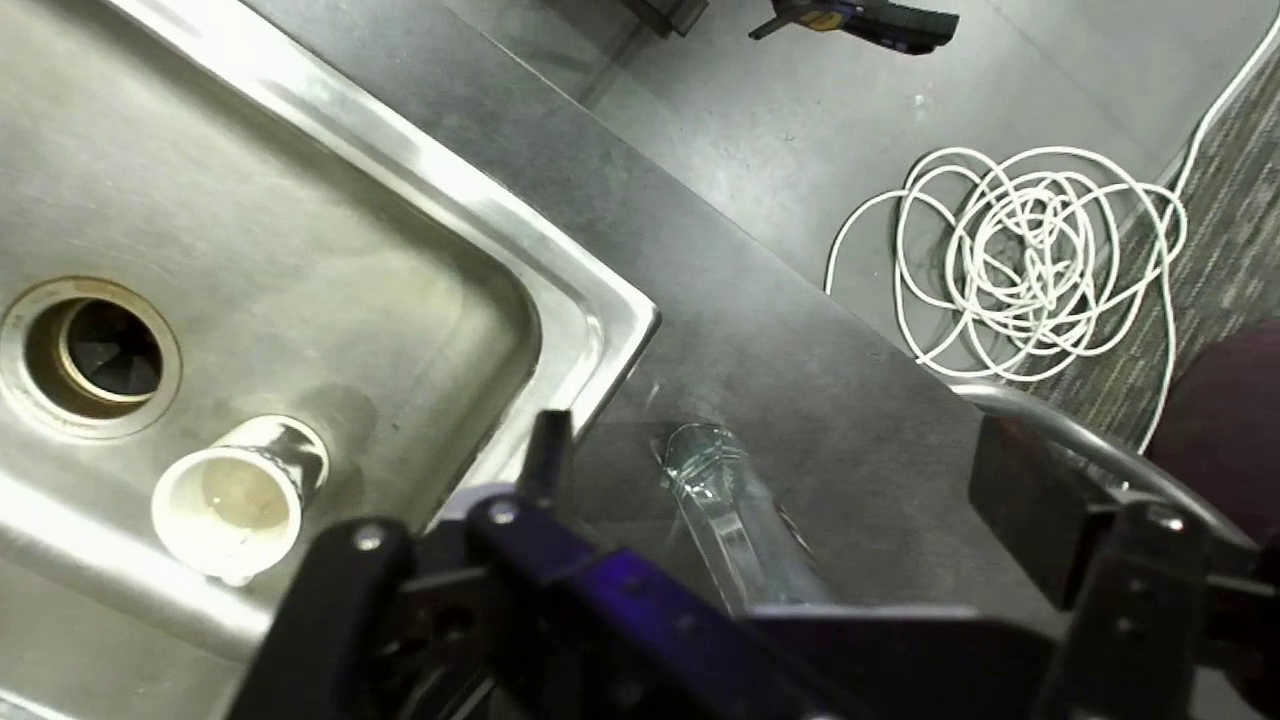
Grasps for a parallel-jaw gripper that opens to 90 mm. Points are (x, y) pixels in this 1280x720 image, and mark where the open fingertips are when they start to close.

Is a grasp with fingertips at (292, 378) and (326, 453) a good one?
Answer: No

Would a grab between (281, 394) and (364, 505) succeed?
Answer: No

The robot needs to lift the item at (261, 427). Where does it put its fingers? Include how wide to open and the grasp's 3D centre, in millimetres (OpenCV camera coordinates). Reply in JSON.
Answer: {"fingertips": [[227, 424], [311, 535]], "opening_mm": 90, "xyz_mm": [-240, 79, 475]}

